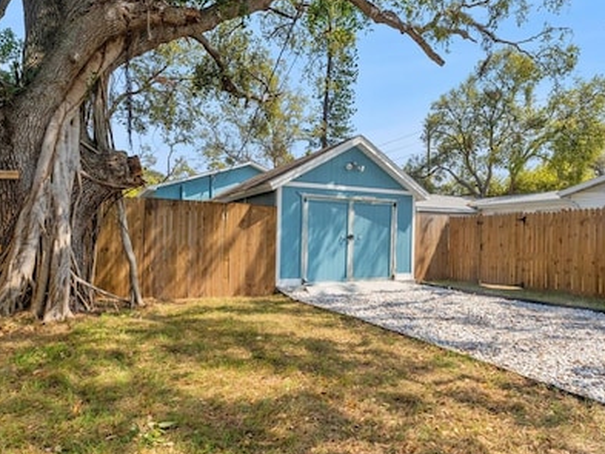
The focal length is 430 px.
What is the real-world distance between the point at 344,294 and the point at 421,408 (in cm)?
626

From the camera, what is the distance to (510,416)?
290 cm

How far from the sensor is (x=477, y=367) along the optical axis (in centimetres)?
403

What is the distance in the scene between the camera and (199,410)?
3.05 m

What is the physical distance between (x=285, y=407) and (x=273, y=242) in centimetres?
677

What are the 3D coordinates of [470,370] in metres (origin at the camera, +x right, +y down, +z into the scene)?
(1.60, 1.36, 3.94)

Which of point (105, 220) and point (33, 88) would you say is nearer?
point (33, 88)

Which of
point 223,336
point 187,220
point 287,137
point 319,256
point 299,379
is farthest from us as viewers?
point 287,137

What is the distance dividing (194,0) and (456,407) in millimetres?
7682

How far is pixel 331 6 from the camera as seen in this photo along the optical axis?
26.0 feet

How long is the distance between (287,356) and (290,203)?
19.3 ft

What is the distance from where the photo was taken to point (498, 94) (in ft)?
81.1

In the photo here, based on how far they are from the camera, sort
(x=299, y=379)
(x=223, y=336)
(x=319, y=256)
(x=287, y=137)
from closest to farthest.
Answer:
(x=299, y=379) → (x=223, y=336) → (x=319, y=256) → (x=287, y=137)

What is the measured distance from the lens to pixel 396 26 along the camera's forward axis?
7.20m

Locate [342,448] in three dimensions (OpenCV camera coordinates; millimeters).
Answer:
(240, 1292, 2470)

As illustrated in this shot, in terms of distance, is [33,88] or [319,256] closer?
[33,88]

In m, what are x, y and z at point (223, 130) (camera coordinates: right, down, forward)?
(-4.45, -5.61, 25.69)

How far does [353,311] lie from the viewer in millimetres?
7165

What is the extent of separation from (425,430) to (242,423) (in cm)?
118

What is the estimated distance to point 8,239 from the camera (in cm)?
590

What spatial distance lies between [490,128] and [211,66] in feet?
71.8

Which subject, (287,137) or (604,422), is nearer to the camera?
(604,422)

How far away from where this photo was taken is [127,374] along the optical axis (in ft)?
12.4
